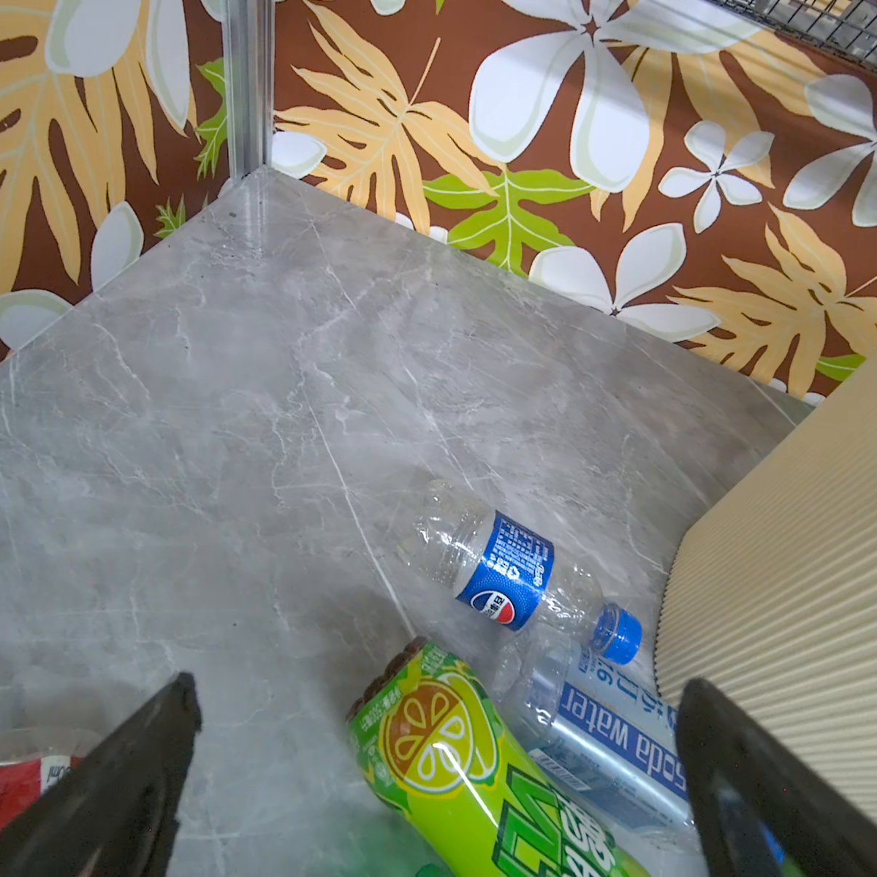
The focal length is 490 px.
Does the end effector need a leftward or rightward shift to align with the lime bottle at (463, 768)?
right

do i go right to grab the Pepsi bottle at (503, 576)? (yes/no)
yes

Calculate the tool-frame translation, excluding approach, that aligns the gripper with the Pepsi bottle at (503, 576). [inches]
right 1.7 in / down 4.4 in

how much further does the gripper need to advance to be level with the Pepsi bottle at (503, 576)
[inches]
~6.3 in

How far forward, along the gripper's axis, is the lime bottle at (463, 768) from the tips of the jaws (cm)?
~6.8 cm

